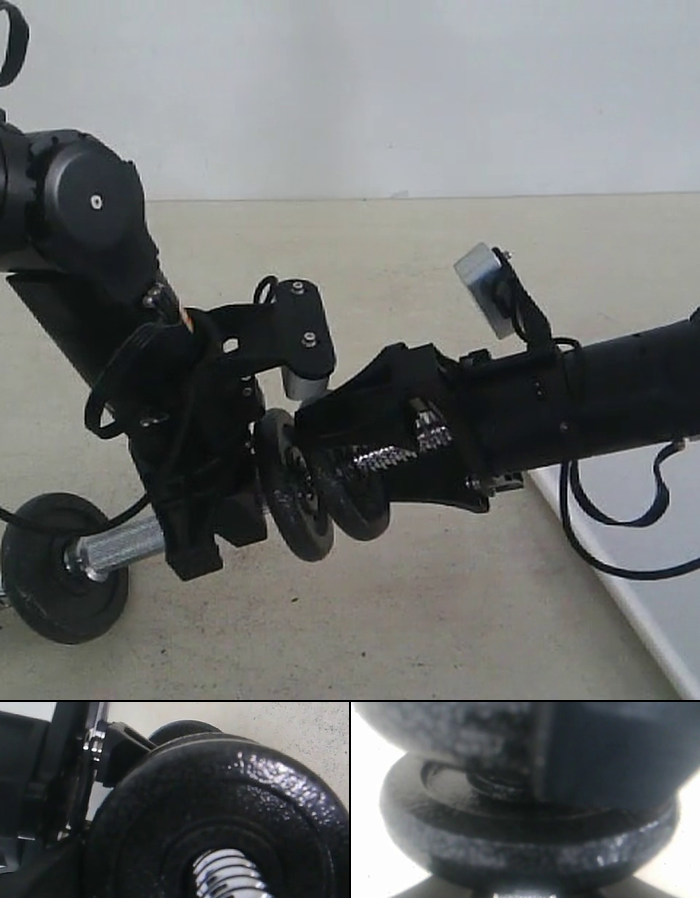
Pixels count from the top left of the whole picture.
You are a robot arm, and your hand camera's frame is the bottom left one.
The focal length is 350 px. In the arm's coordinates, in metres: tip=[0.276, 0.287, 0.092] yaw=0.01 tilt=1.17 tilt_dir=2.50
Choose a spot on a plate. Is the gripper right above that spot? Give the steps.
Plate: pixel (218, 823)
Where the gripper would land: (223, 858)
Offset right in the picture ≈ 0.013 m
Offset up in the picture ≈ 0.010 m
Picture right, in the arm's axes = (cos(yaw), sin(yaw)) = (cos(0.01), sin(0.01)) = (1.000, 0.010)
Picture up, in the arm's axes = (-sin(yaw), cos(yaw)) = (-0.010, 1.000)
Move = offset right × picture right + offset up × picture up = 0.013 × (1.000, 0.010) + 0.010 × (-0.010, 1.000) = (0.013, 0.010) m
Goal = tip + move = (0.276, 0.287) + (0.013, 0.010) = (0.289, 0.297) m
Distance to move = √(0.013² + 0.010²) = 0.016 m
Lined up (within 0.02 m)? 0.016 < 0.02, so yes
